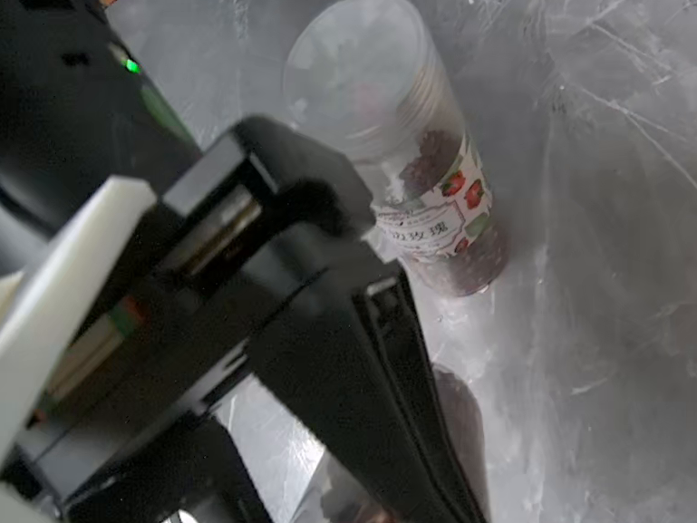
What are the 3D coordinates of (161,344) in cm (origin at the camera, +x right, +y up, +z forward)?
(-3.5, -1.5, 11.8)

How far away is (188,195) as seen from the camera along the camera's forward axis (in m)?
0.12

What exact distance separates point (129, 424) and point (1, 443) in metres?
0.05

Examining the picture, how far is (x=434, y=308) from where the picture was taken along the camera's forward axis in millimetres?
385

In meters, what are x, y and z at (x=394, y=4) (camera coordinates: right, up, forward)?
(0.020, 0.095, 0.262)

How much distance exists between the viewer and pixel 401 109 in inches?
9.64

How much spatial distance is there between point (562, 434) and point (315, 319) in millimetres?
253

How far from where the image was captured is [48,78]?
14.4 centimetres

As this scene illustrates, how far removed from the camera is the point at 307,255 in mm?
116

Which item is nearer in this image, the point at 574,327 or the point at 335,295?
the point at 335,295

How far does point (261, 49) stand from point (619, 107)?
0.31 m

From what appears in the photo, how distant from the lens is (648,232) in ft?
1.14

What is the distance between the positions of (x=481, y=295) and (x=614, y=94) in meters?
0.15

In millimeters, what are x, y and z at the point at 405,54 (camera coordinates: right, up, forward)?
(24, 74, 251)

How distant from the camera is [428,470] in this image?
12.4cm

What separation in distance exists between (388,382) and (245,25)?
51.6 centimetres

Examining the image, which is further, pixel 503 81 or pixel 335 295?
pixel 503 81

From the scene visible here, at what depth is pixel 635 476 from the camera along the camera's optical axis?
29.5 cm

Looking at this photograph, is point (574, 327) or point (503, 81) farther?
point (503, 81)

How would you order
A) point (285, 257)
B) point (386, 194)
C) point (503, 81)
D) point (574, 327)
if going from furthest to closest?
1. point (503, 81)
2. point (574, 327)
3. point (386, 194)
4. point (285, 257)

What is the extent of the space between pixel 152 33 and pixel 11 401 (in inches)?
24.30

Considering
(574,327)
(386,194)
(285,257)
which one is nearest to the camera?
(285,257)

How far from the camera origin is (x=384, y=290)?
13.5cm
